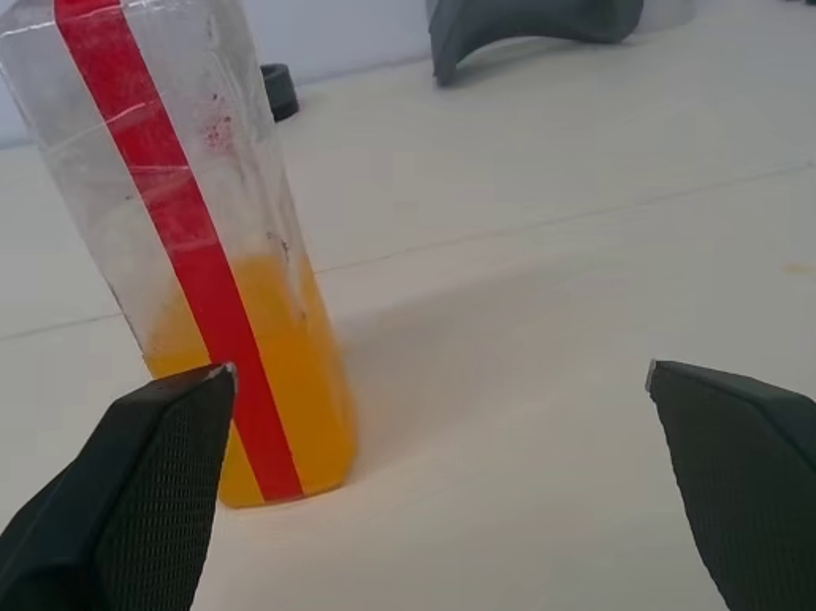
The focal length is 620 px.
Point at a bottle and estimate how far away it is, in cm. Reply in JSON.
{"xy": [122, 48], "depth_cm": 11.7}
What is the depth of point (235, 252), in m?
0.143
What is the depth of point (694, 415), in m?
0.090
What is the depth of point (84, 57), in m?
0.116
